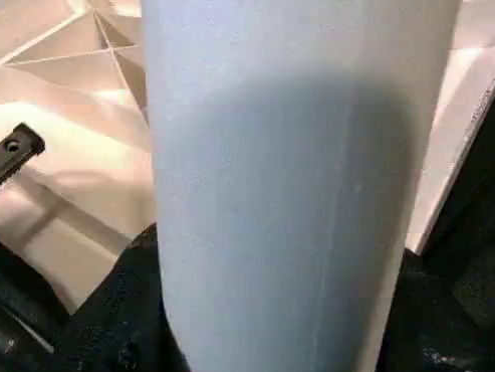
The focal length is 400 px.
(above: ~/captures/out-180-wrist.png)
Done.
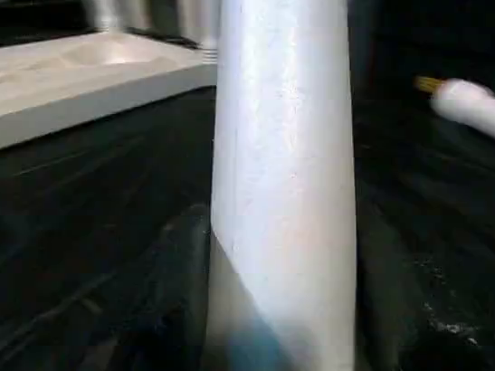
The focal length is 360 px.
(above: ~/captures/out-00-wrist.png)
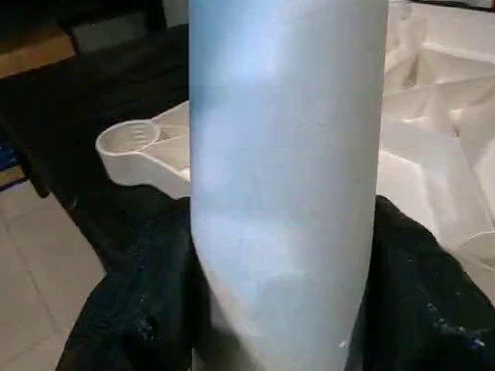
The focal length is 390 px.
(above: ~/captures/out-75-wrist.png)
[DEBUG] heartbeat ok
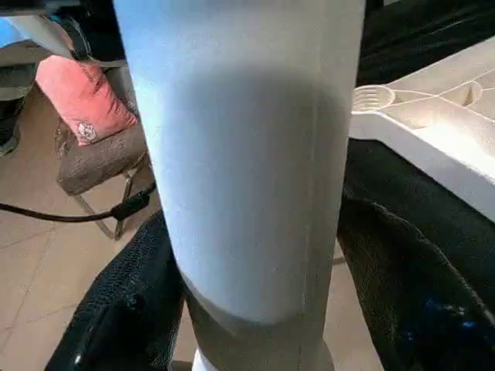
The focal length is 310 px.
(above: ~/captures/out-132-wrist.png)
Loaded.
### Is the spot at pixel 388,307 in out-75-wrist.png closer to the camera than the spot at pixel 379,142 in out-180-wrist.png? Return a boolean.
false

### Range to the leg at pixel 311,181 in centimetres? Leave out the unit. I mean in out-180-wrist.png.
5.2

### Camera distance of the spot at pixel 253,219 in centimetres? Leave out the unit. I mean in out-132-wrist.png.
6.6

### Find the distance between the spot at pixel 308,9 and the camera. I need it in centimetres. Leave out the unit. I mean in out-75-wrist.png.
6.7

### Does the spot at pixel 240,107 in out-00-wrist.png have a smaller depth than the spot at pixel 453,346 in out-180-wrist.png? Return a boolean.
false

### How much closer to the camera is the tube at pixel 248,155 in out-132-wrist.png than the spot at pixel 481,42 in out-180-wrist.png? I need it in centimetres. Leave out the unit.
19.9

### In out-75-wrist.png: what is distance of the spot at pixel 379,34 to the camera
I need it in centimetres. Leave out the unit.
7.5

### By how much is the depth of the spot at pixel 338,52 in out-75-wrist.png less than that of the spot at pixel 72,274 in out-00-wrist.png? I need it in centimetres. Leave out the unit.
16.2

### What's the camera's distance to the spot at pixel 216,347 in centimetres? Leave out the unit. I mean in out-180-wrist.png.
6.5

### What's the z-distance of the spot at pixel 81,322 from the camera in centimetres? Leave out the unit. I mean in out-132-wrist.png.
6.0

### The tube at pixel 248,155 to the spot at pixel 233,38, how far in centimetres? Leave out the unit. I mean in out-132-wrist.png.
2.1

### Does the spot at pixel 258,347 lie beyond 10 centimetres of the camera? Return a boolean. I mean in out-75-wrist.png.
false

